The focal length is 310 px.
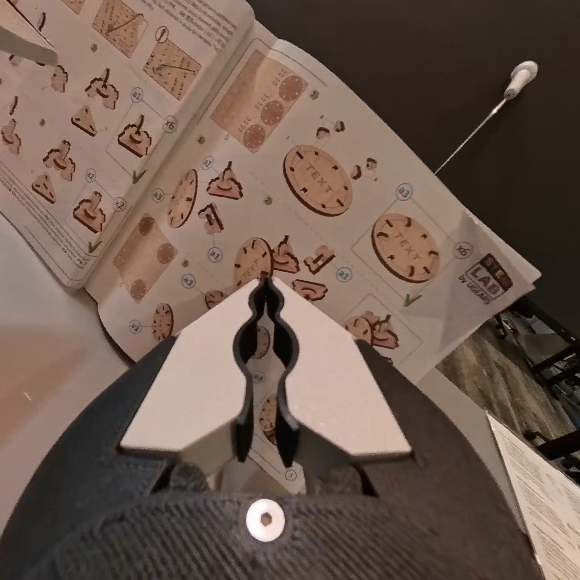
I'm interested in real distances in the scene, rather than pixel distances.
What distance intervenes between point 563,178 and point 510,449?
0.33m

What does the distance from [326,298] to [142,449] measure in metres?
0.11

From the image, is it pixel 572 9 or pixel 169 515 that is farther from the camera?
pixel 572 9

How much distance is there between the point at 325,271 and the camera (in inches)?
6.13

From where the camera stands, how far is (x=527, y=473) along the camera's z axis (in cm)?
35.3

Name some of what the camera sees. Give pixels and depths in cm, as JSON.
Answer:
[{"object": "printed paper sheet", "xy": [577, 536], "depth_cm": 32.3}]

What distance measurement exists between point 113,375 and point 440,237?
17.7 centimetres

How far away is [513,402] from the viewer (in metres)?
2.76

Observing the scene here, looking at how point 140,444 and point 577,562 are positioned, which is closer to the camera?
point 140,444

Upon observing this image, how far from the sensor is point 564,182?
17.5 cm

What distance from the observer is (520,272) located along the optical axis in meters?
0.15

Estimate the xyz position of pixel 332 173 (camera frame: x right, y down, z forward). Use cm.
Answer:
(1.9, -5.4, 15.0)

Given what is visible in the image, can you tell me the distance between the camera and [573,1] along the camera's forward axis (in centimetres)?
16.9

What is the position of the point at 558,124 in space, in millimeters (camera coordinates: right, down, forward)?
(134, -83, 173)

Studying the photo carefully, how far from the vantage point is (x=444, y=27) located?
0.568ft

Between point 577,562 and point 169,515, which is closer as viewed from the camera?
point 169,515

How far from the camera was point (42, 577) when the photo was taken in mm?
39

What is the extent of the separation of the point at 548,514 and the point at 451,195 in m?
0.37
